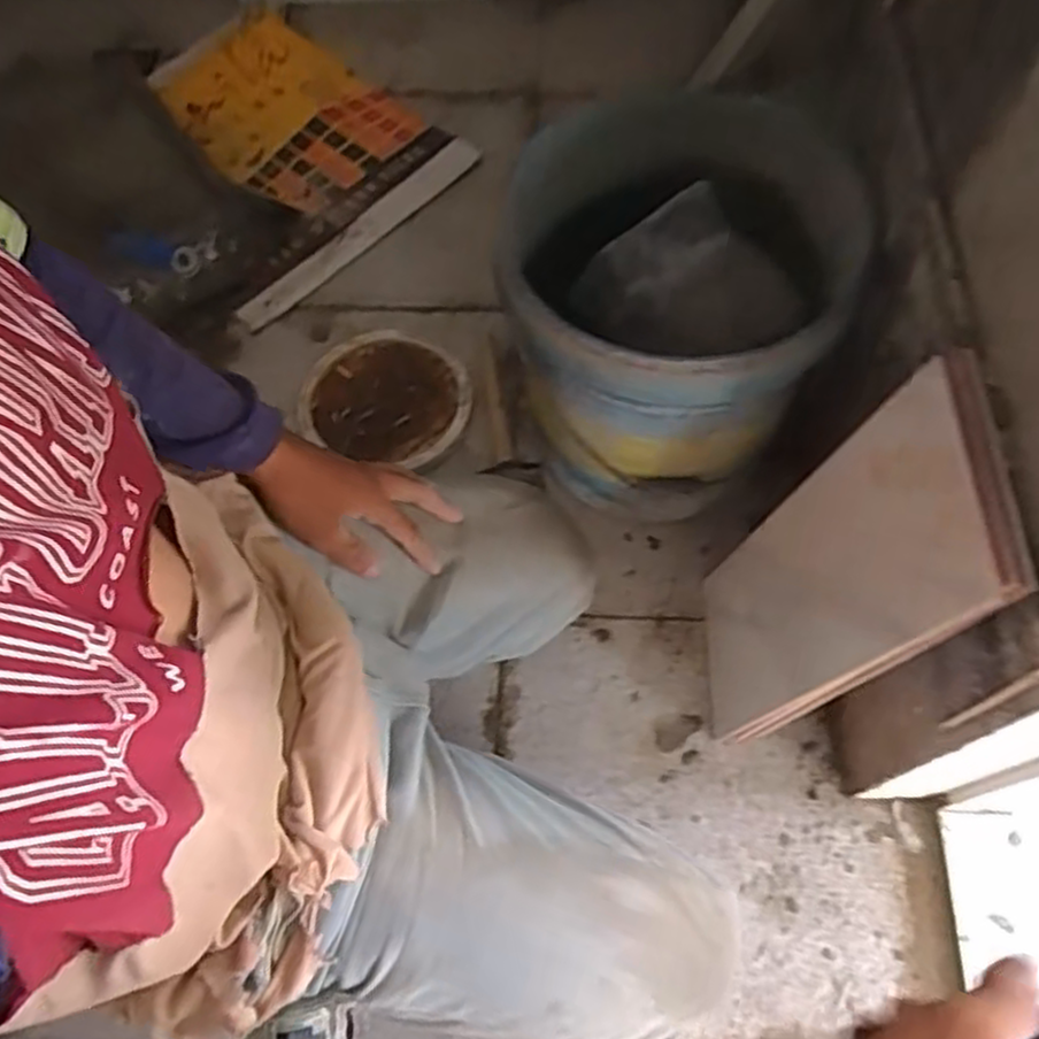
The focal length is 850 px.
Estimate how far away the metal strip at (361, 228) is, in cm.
112.7
